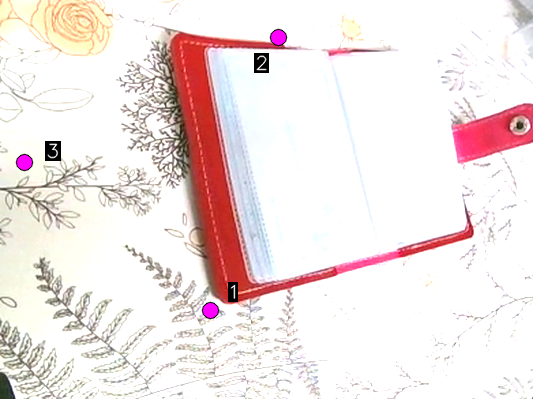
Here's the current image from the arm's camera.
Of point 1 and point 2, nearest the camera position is point 1.
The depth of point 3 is 17.1 centimeters.
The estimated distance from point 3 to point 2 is 12.9 centimeters.
